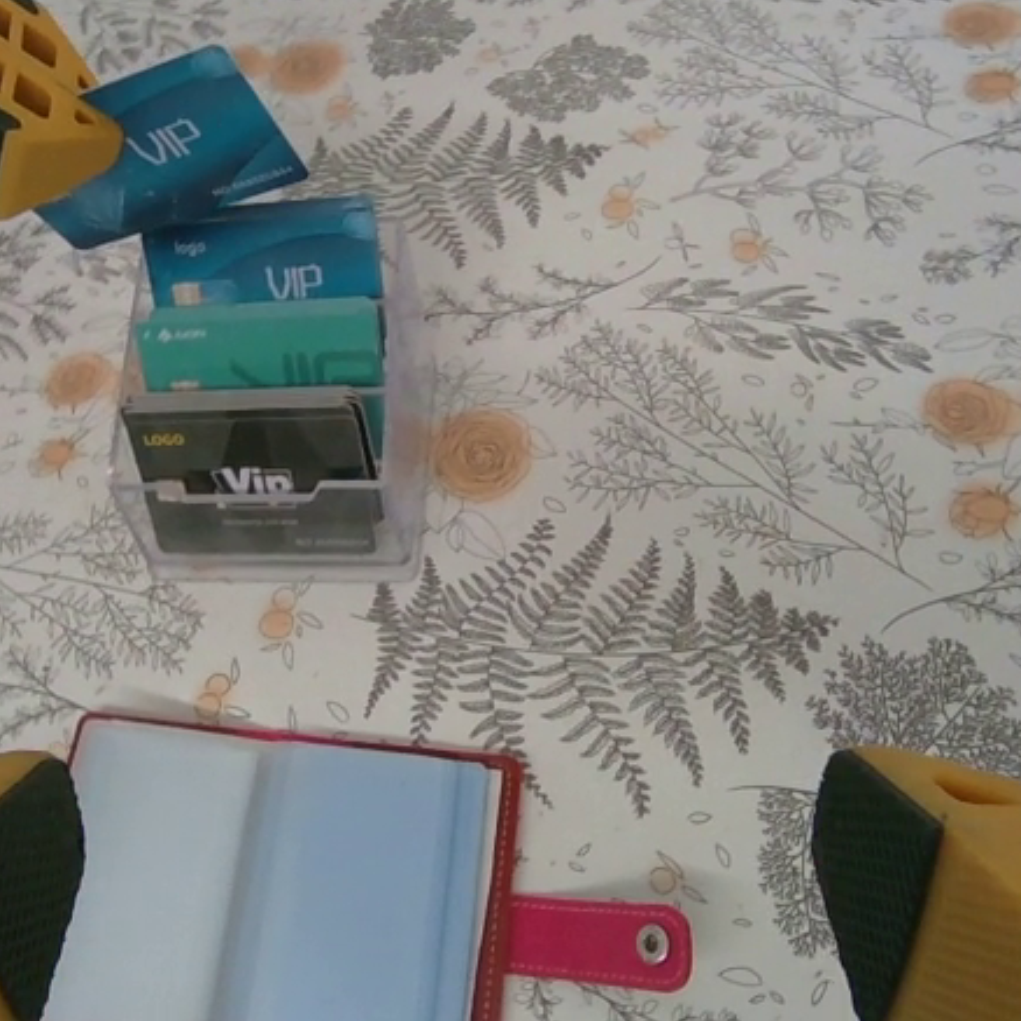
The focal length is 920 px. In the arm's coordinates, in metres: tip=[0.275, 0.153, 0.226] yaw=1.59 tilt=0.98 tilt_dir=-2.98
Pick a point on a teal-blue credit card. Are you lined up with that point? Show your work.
Teal-blue credit card: at (287, 248)
Going straight down, the gripper lands at: (585, 906)
Error right in the image ~ -0.087 m
Error up in the image ~ 0.214 m
Image right, in the arm's axes = (cos(yaw), sin(yaw)) = (cos(1.59), sin(1.59)) = (-0.019, 1.000)
Image up, in the arm's axes = (-sin(yaw), cos(yaw)) = (-1.000, -0.019)
Move = error right * image right + error up * image up = -0.087 * (-0.019, 1.000) + 0.214 * (-1.000, -0.019) = (-0.212, -0.091) m
New position = tip + move = (0.275, 0.153) + (-0.212, -0.091) = (0.063, 0.062) m
Length of the move = sqrt((-0.212)**2 + (-0.091)**2) = 0.231 m
Lined up (within 0.02 m)? 0.231 >= 0.02, so no
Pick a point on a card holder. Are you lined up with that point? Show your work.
Card holder: at (278, 877)
Going straight down, the gripper lands at: (585, 906)
Error right in the image ~ -0.096 m
Error up in the image ~ 0.009 m
Image right, in the arm's axes = (cos(yaw), sin(yaw)) = (cos(1.59), sin(1.59)) = (-0.019, 1.000)
Image up, in the arm's axes = (-sin(yaw), cos(yaw)) = (-1.000, -0.019)
Move = error right * image right + error up * image up = -0.096 * (-0.019, 1.000) + 0.009 * (-1.000, -0.019) = (-0.007, -0.096) m
New position = tip + move = (0.275, 0.153) + (-0.007, -0.096) = (0.268, 0.057) m
Length of the move = sqrt((-0.007)**2 + (-0.096)**2) = 0.096 m
Lined up (within 0.02 m)? 0.096 >= 0.02, so no
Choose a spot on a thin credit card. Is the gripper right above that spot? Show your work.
Thin credit card: at (203, 148)
Going straight down, the gripper lands at: (585, 906)
Error right in the image ~ -0.090 m
Error up in the image ~ 0.200 m
Image right, in the arm's axes = (cos(yaw), sin(yaw)) = (cos(1.59), sin(1.59)) = (-0.019, 1.000)
Image up, in the arm's axes = (-sin(yaw), cos(yaw)) = (-1.000, -0.019)
Move = error right * image right + error up * image up = -0.090 * (-0.019, 1.000) + 0.200 * (-1.000, -0.019) = (-0.198, -0.094) m
New position = tip + move = (0.275, 0.153) + (-0.198, -0.094) = (0.077, 0.059) m
Length of the move = sqrt((-0.198)**2 + (-0.094)**2) = 0.219 m
Lined up (within 0.02 m)? 0.219 >= 0.02, so no
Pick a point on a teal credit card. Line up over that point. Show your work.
Teal credit card: at (278, 341)
Going straight down, the gripper lands at: (585, 906)
Error right in the image ~ -0.092 m
Error up in the image ~ 0.181 m
Image right, in the arm's axes = (cos(yaw), sin(yaw)) = (cos(1.59), sin(1.59)) = (-0.019, 1.000)
Image up, in the arm's axes = (-sin(yaw), cos(yaw)) = (-1.000, -0.019)
Move = error right * image right + error up * image up = -0.092 * (-0.019, 1.000) + 0.181 * (-1.000, -0.019) = (-0.179, -0.095) m
New position = tip + move = (0.275, 0.153) + (-0.179, -0.095) = (0.096, 0.058) m
Length of the move = sqrt((-0.179)**2 + (-0.095)**2) = 0.203 m
Lined up already (within 0.02 m)? 0.203 >= 0.02, so no
